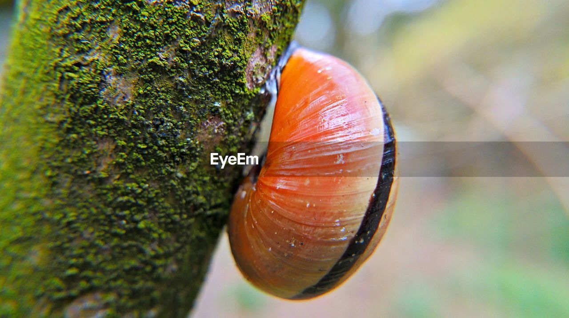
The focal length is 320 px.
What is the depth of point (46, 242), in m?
0.024
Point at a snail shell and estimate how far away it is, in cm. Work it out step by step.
Position in the image: (316, 182)
Opposite edges: (287, 298), (345, 63)
Span in the image = √((345 − 287)² + (298 − 63)²) = 242 px
Actual span ≈ 2.0 cm
Depth = focal length × actual span ÷ span in the image = 320 × 2.0 ÷ 242 = 2.6 cm
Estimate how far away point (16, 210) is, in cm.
2.5
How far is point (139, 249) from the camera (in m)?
0.026
